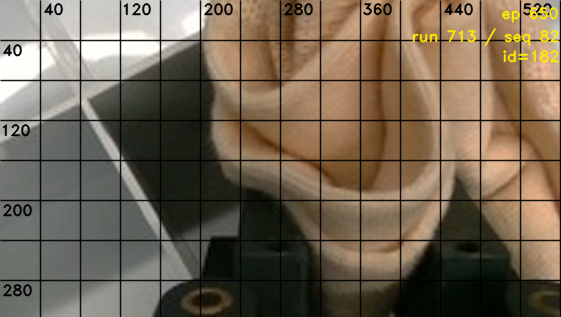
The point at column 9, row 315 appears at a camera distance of 13.4 centimeters.
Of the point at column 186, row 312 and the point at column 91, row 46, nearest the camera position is the point at column 186, row 312.
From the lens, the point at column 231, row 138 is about 7.3 centimeters away.
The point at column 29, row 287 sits 13.5 centimeters from the camera.
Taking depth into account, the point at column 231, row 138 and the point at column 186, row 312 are 2.2 centimeters apart.
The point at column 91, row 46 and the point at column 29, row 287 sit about 5.7 centimeters from each other.
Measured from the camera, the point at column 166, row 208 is 13.9 centimeters away.
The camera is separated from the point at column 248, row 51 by 7.3 centimeters.
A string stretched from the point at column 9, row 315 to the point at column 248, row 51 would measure 9.5 centimeters.
